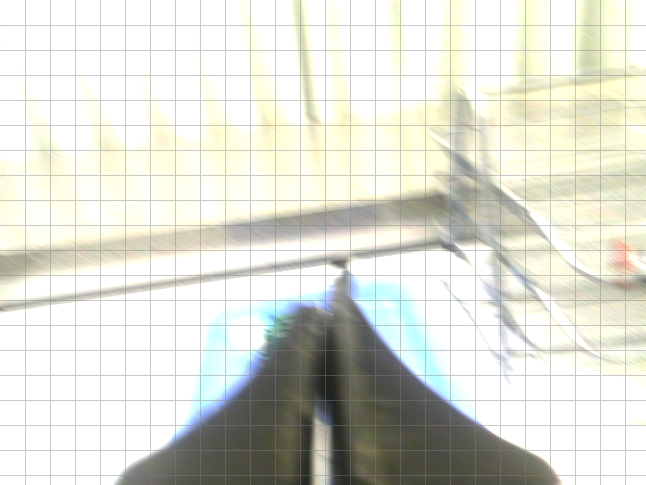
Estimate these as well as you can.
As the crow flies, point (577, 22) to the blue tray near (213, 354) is 1143 millimetres.
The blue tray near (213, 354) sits 554 millimetres from the camera.
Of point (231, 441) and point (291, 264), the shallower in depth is point (231, 441).
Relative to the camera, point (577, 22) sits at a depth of 1185 millimetres.
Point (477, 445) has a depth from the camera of 65 millimetres.
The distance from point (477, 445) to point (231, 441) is 32 millimetres.
